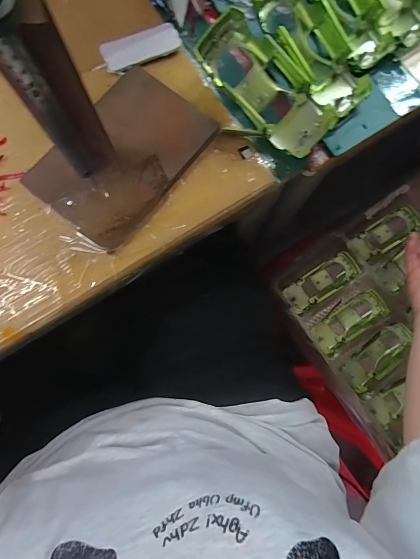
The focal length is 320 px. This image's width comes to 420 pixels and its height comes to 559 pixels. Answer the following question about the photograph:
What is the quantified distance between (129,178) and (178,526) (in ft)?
0.891

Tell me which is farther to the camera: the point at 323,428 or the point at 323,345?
the point at 323,345

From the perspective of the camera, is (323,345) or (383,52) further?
(323,345)

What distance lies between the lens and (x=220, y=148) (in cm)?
29.5

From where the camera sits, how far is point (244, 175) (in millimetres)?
289

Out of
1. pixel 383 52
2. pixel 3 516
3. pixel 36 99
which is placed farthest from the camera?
pixel 383 52

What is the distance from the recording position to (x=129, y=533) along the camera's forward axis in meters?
0.234

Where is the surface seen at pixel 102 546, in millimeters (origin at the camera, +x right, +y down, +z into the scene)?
(-75, 188, 226)

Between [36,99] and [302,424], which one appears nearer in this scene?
[36,99]

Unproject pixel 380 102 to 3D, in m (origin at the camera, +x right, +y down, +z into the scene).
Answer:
(0.166, -0.172, 0.313)

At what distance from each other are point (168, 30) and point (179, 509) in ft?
1.389

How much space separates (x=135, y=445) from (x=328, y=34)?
1.446 ft

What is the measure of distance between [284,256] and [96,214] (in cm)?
34.2

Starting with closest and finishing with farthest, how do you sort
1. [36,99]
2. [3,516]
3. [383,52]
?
1. [36,99]
2. [3,516]
3. [383,52]

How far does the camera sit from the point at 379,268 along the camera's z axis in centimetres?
58.2

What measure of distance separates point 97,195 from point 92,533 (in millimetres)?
259

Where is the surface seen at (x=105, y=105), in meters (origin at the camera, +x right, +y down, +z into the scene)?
(-0.091, -0.151, 0.280)

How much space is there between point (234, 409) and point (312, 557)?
0.608ft

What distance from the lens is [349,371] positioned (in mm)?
550

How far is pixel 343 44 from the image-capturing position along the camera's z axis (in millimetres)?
292

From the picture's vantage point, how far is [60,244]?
274mm

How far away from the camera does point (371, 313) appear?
1.817ft

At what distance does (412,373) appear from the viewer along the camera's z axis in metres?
0.410
